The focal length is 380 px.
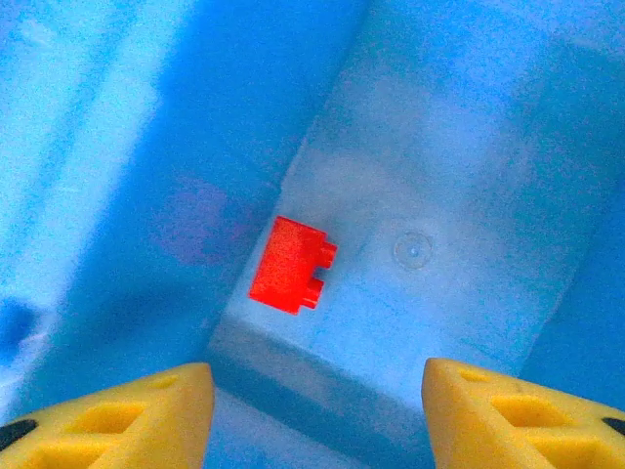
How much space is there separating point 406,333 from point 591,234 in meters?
0.087

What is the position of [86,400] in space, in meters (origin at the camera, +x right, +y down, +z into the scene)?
(-0.043, 0.031, 0.071)

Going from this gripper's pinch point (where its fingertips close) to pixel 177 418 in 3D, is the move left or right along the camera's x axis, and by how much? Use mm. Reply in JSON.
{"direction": "left", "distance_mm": 27}

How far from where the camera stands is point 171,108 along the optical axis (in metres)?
0.067

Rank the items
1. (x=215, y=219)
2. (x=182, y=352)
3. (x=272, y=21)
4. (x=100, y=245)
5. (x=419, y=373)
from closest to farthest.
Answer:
(x=100, y=245), (x=272, y=21), (x=215, y=219), (x=182, y=352), (x=419, y=373)

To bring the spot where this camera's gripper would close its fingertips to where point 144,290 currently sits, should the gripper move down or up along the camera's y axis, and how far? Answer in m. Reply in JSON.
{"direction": "up", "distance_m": 0.022}

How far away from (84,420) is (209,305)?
7.6cm

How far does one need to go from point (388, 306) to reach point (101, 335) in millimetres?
113

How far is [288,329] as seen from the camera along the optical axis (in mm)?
165

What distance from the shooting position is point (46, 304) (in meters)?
0.061

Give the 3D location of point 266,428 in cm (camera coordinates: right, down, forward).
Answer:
(-2.1, 8.4, 16.5)

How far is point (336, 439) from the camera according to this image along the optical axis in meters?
0.164

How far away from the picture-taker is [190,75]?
68 millimetres

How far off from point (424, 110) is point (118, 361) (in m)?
0.145

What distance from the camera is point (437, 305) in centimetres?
16.1

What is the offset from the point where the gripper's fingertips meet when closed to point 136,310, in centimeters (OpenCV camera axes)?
(-4.3, -1.8, -0.4)

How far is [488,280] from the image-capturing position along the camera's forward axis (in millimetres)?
160

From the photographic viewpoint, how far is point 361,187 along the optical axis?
6.46 inches

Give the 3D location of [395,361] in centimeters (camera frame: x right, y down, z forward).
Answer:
(3.5, 5.4, 16.2)

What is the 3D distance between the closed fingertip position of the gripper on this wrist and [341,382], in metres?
0.077

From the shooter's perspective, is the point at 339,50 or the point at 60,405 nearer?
the point at 60,405

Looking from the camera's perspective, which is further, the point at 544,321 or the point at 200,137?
the point at 544,321

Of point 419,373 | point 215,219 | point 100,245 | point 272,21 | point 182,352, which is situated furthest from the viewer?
point 419,373

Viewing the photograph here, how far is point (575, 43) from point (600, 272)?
0.309 feet

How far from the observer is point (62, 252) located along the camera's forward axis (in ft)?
0.196
